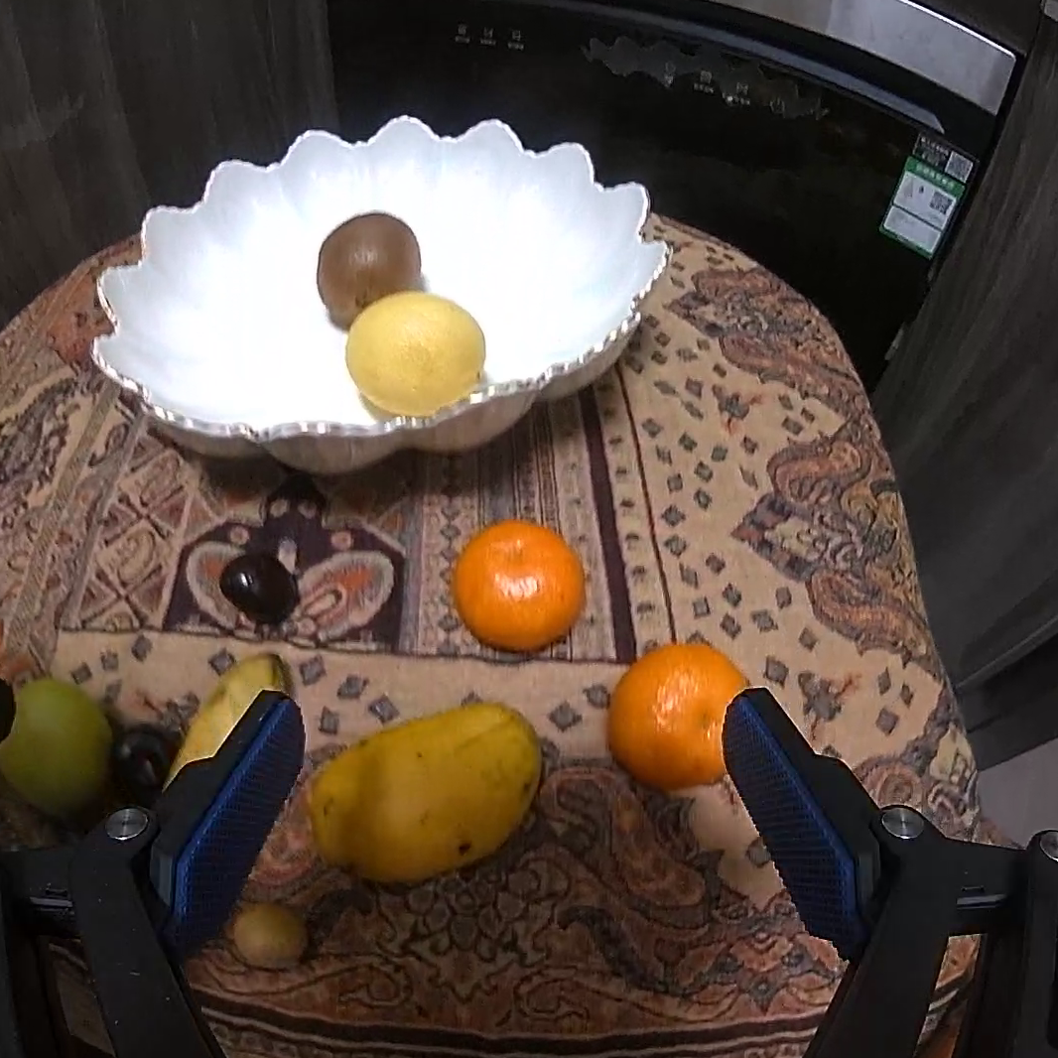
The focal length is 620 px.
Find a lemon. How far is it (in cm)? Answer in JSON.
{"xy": [412, 352], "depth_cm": 23.7}
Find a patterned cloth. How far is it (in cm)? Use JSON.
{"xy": [627, 971], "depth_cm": 15.8}
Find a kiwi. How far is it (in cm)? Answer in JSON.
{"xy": [367, 258], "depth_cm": 28.1}
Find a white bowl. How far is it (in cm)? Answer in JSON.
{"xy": [224, 338], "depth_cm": 29.6}
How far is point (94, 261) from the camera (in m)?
0.381
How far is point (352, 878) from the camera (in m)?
0.173
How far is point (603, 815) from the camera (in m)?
0.188
